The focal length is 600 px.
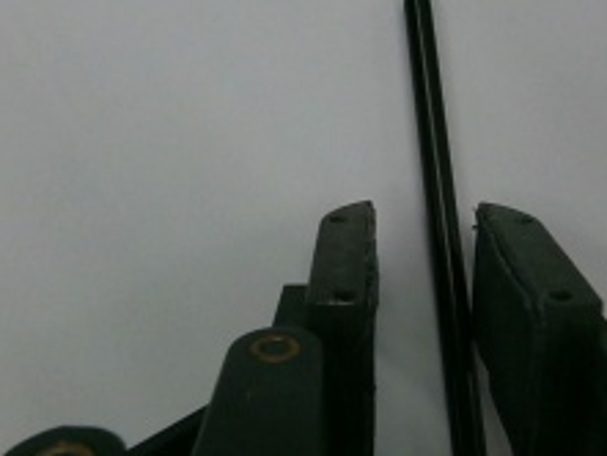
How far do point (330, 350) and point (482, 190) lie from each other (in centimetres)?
5.6

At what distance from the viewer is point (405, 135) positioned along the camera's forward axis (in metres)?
0.119

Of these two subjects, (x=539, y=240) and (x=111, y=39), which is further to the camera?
(x=111, y=39)

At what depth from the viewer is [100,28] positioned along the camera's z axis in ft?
0.440

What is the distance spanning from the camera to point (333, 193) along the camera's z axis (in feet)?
0.389

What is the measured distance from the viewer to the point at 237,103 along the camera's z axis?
12.6 cm

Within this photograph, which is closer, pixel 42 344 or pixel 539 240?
pixel 539 240

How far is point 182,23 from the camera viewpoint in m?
0.132

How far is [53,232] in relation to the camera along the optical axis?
12.4 cm

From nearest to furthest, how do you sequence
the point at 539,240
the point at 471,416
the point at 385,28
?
the point at 539,240, the point at 471,416, the point at 385,28

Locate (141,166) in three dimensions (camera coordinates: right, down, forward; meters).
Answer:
(-0.032, -0.013, 0.125)

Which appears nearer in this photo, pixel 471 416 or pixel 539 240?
pixel 539 240

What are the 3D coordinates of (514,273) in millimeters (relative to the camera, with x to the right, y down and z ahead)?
(27, 6, 74)

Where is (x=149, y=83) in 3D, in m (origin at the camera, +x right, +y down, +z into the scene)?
(-0.032, -0.030, 0.129)

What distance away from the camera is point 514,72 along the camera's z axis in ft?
0.392

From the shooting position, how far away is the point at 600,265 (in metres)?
0.108

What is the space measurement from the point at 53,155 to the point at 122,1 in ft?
0.122

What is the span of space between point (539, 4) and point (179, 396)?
108mm

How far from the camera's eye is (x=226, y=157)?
0.123 metres

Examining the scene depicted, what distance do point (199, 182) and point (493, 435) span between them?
74 mm

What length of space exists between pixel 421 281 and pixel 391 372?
0.018 m

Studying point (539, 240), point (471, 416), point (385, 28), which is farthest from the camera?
point (385, 28)
